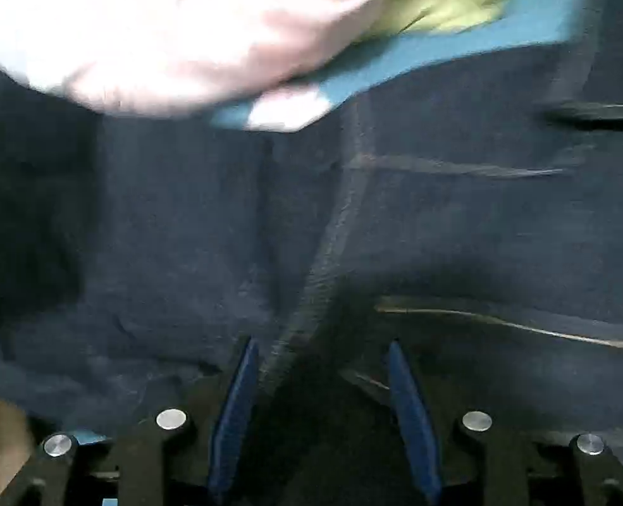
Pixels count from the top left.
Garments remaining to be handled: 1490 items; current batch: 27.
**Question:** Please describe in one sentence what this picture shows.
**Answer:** The picture shows a dark blue denim garment with visible seams, beneath a gripper with two blue-padded fingers, with pale pink, yellow-green and blue material at the top.

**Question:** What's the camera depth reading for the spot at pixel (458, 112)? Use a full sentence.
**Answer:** The estimated depth of the spot at pixel (458, 112) from the camera is 20.5 cm.

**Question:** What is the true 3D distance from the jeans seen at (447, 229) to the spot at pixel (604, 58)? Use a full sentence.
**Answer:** Taking depth into account, the jeans seen at (447, 229) and the spot at pixel (604, 58) are 14.3 cm apart.

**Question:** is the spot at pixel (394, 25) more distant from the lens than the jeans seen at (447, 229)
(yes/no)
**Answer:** yes

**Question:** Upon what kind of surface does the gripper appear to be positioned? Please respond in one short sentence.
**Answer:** The gripper is positioned over dark, stitched fabric that fills most of the view.

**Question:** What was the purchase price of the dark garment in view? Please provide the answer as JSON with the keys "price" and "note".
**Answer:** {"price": null, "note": "The price cannot be determined from the photo."}

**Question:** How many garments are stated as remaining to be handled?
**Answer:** 1490 items

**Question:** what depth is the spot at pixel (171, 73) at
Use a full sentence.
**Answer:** Measured from the camera, the spot at pixel (171, 73) is 30.6 cm away.

